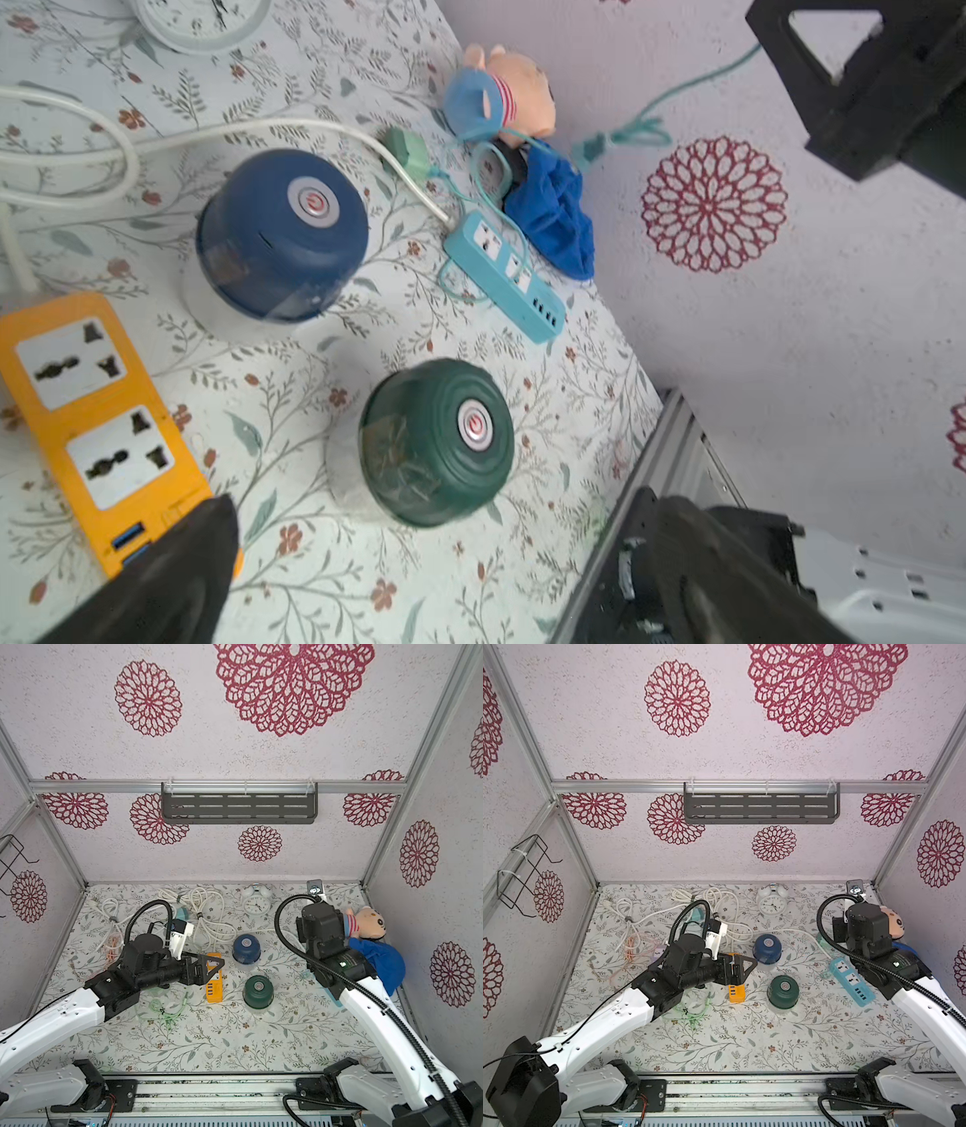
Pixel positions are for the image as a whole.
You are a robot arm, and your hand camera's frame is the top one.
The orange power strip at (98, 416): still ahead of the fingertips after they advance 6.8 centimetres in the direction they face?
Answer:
Yes
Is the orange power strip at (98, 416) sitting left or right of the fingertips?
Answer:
Left
